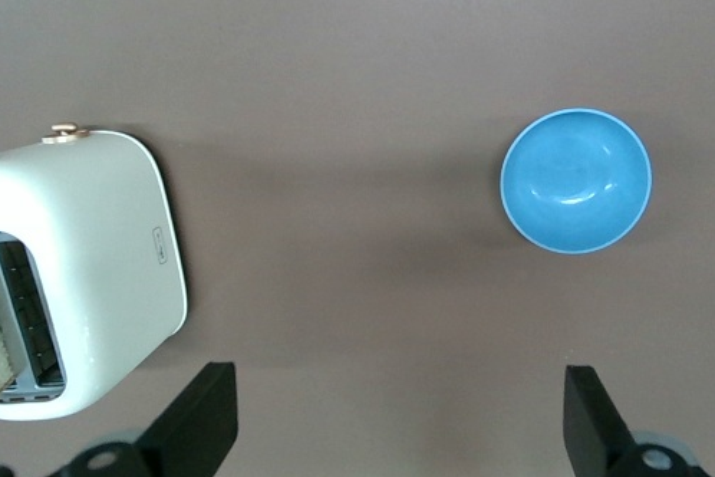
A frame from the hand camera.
[request] Forward gap along the approach axis between gripper tips and the blue bowl @ column 575, row 174? Measure in mm.
[reply] 379 mm.
[request] Where do I need to move, side to side and up and down, to be pointing at the blue bowl @ column 575, row 174? Measure in mm.
[reply] Right: 142 mm, up: 22 mm.
